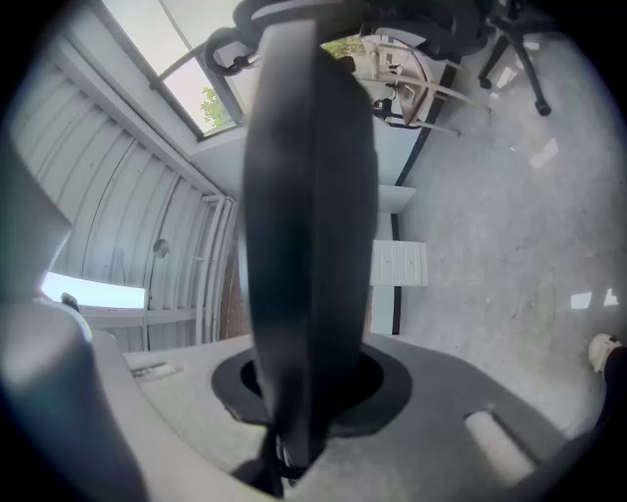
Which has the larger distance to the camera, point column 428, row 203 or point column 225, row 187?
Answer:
point column 225, row 187
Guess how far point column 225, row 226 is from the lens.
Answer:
around 2.10 metres
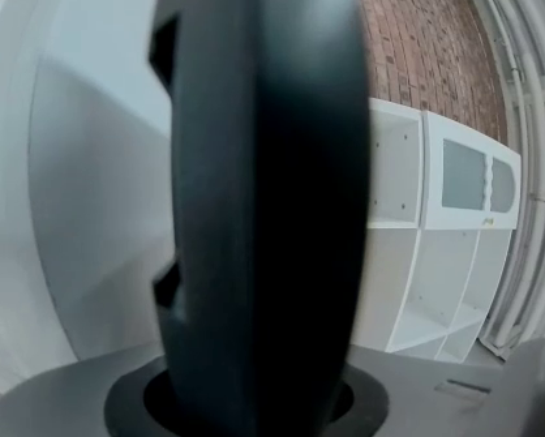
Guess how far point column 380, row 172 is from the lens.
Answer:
around 0.59 metres
